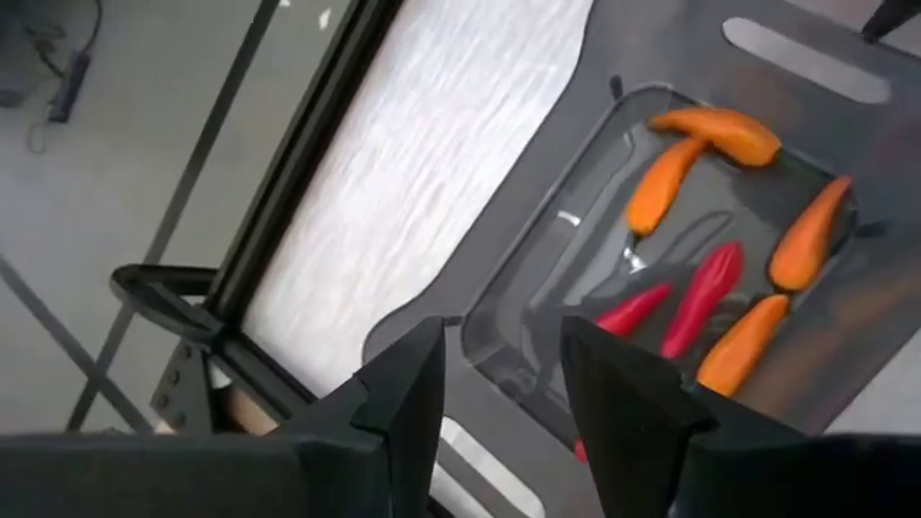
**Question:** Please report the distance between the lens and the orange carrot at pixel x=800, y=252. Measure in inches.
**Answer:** 7.7 in

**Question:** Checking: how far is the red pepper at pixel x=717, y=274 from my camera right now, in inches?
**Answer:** 8.3 in

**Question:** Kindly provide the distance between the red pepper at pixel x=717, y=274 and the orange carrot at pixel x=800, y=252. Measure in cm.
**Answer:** 3.3 cm

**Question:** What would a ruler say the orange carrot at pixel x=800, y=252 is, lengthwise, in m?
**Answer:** 0.055 m

